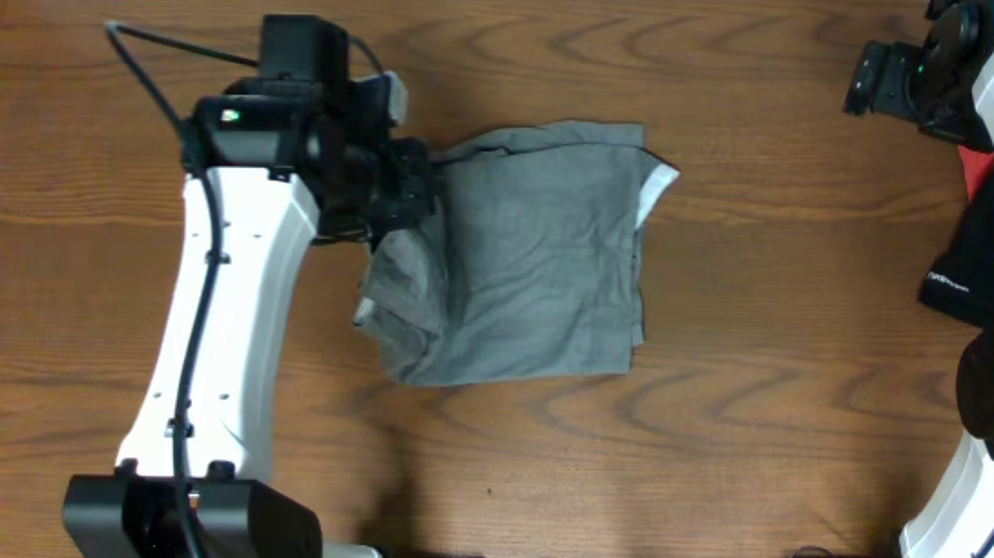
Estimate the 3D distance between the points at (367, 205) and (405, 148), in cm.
6.0
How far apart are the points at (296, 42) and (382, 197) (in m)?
0.135
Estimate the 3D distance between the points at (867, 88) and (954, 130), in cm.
8.5
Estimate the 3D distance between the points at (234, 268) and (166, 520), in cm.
14.5
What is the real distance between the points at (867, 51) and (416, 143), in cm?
41.8
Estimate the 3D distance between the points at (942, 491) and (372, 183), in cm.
49.0
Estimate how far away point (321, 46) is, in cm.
57.3
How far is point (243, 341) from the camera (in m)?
0.439
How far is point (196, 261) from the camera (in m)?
0.457
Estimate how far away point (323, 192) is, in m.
0.529
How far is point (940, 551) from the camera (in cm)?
63.2
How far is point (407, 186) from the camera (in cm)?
66.2
